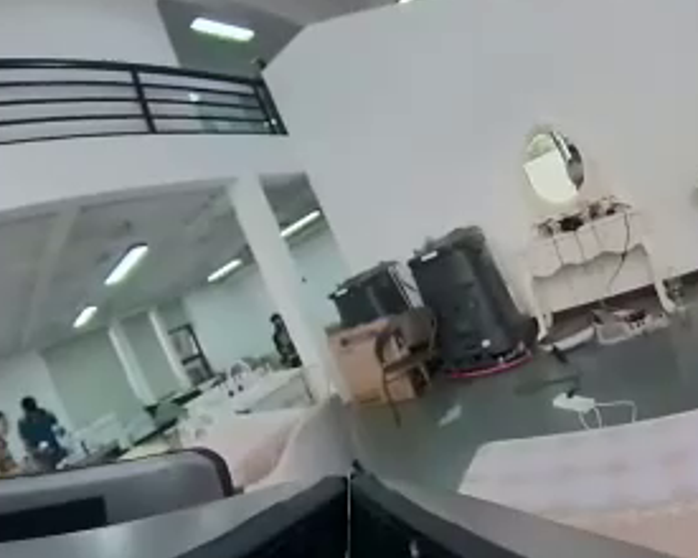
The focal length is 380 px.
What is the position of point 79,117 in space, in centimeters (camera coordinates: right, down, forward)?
(-178.0, -108.7, 213.5)

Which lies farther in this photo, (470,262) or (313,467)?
(470,262)

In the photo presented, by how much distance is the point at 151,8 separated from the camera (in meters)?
2.89

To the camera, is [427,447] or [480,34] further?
[480,34]

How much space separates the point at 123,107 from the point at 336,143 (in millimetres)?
1808

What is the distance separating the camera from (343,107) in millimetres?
3269

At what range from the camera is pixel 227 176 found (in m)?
2.90

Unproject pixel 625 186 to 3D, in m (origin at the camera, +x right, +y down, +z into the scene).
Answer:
(1.900, -0.647, 2.287)

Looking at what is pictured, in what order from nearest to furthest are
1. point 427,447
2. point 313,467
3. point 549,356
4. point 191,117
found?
point 313,467 → point 427,447 → point 549,356 → point 191,117

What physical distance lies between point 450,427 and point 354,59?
9.869 ft

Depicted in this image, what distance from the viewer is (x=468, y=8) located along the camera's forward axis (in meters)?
2.54

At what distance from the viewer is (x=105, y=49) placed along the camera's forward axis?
8.124 feet

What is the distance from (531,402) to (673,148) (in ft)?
6.42

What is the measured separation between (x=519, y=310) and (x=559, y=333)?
1.228 ft

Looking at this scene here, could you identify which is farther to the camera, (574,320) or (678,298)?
(574,320)

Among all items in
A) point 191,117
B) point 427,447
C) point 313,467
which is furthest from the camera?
point 191,117

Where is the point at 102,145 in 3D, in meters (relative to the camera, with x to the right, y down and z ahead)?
(-1.578, -0.870, 2.149)

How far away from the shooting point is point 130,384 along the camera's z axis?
523.6 centimetres

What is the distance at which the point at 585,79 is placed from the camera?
2.27 m

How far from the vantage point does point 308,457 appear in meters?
1.00

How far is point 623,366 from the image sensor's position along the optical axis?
177.2 cm

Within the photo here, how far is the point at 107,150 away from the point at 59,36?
1.16m

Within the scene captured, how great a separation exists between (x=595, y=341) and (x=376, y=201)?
2028 millimetres
